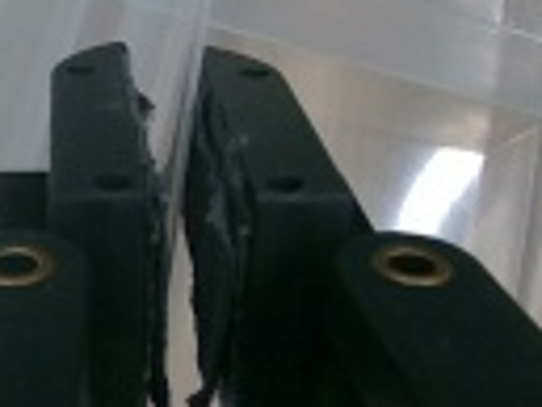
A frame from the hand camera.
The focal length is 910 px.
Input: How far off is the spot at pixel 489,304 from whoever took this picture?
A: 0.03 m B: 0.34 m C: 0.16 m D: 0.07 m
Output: D
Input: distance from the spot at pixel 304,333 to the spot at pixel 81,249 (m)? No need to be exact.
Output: 0.02 m
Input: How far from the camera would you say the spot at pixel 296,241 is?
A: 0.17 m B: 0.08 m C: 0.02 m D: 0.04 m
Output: B
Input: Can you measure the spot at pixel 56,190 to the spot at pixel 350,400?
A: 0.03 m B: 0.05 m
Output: A
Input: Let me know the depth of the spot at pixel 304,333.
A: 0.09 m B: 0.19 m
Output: A
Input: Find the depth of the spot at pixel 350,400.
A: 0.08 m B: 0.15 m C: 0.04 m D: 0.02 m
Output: A
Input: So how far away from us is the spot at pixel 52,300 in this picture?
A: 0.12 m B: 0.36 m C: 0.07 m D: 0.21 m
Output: C
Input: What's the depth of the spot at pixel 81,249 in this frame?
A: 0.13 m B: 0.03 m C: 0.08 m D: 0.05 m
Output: C
